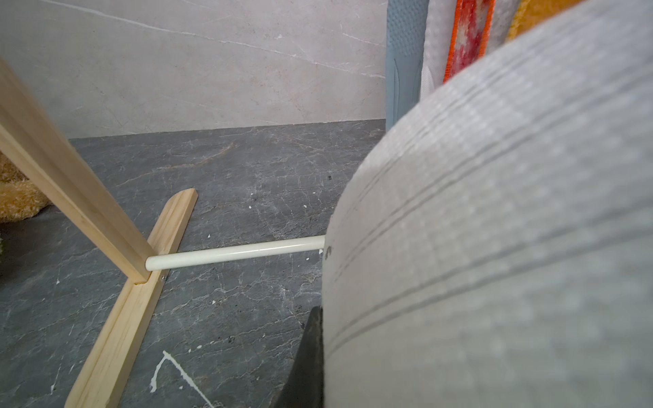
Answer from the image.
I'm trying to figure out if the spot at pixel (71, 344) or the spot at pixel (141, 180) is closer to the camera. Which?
the spot at pixel (71, 344)
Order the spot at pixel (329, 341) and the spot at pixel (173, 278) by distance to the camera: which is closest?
the spot at pixel (329, 341)
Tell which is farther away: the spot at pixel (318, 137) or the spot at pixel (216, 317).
the spot at pixel (318, 137)
